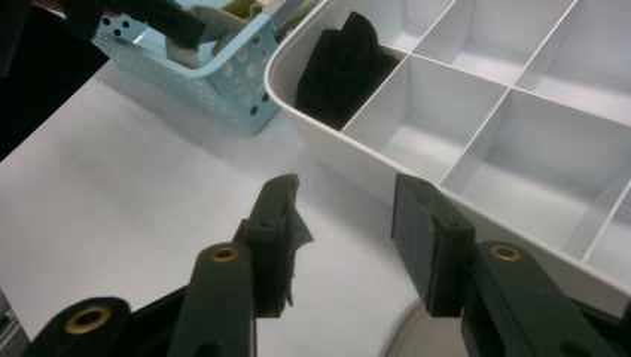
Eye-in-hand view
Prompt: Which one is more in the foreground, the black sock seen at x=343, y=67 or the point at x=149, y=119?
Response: The black sock seen at x=343, y=67

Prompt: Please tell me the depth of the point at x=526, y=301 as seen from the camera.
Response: 5.5 cm

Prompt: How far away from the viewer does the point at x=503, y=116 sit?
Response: 18.5 cm

